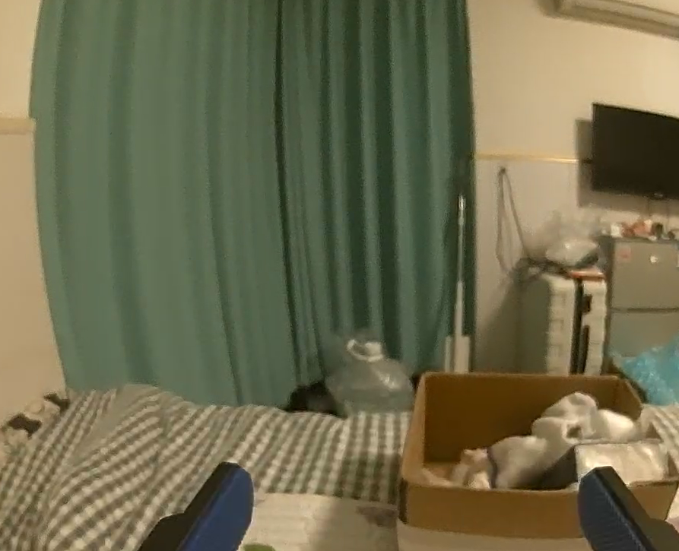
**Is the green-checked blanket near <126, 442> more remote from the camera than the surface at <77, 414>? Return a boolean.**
false

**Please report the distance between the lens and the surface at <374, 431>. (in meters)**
approx. 0.546m

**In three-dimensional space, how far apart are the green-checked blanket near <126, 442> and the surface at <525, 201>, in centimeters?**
approx. 198.6cm

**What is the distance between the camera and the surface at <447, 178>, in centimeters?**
approx. 217.7cm

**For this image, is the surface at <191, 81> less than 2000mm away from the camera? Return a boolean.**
true

